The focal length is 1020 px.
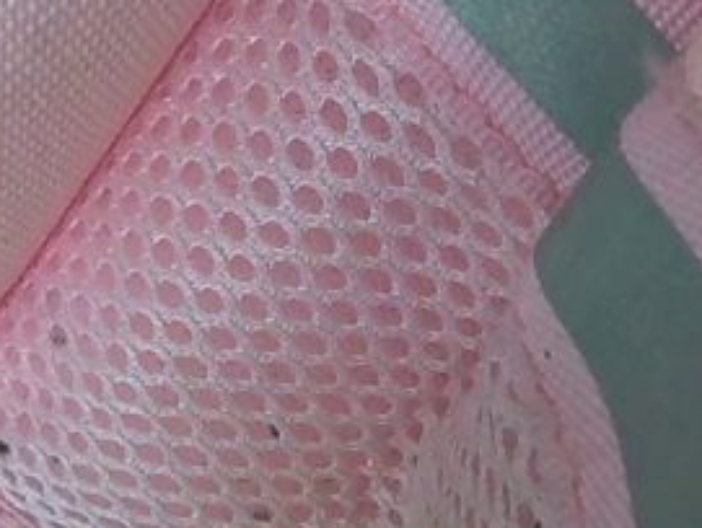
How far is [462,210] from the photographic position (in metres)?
0.084

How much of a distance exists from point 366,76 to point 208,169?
0.055 ft

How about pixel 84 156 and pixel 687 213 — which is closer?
pixel 687 213

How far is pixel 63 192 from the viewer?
0.100 metres

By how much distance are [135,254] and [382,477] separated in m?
0.031

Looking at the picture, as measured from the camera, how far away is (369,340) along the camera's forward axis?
90 millimetres

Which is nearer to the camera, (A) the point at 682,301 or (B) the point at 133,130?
(A) the point at 682,301

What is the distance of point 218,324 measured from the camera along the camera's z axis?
0.305ft

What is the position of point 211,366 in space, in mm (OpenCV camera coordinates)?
(-12, 9, 94)

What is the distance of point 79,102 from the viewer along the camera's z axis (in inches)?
3.66

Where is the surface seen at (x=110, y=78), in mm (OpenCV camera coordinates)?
(-21, -16, 93)

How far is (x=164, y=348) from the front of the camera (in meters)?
0.096

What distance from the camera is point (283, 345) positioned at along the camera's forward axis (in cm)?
9.2

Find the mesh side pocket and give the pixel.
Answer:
[244, 397]

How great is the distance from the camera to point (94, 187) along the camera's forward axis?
0.099 meters

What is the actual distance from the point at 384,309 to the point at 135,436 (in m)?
0.028
